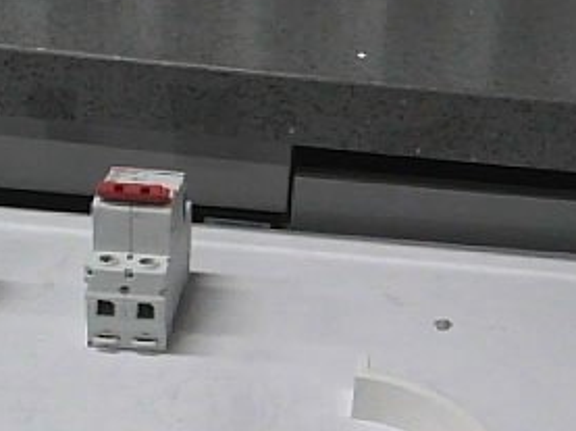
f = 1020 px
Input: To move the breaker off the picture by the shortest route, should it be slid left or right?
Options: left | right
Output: left
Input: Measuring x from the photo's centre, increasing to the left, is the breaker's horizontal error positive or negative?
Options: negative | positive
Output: positive
